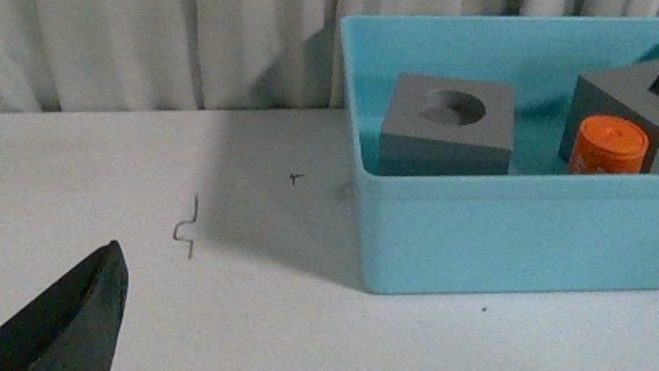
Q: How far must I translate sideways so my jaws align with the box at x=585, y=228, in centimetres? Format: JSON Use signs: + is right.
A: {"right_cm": 15.5}
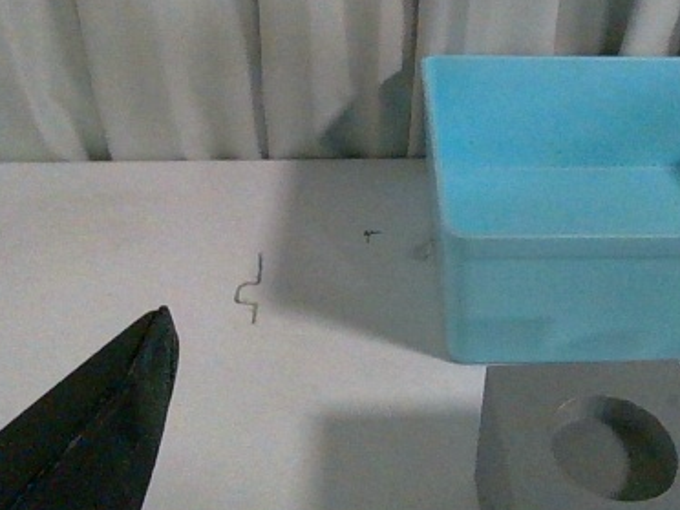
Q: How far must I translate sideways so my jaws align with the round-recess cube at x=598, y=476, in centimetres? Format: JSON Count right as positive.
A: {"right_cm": 7.6}
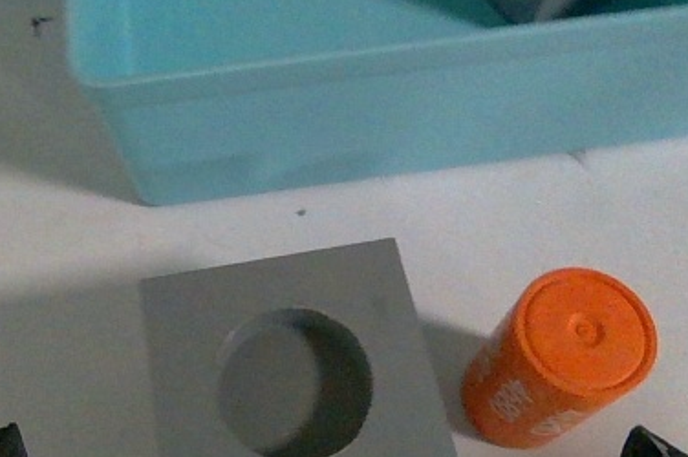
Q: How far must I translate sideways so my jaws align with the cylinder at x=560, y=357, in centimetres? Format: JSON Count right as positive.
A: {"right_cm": 9.3}
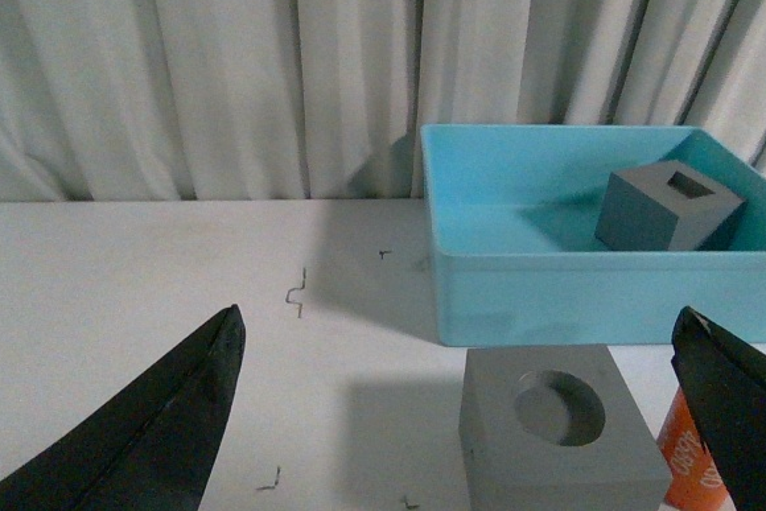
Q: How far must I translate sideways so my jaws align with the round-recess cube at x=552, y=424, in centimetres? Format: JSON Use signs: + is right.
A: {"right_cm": 7.9}
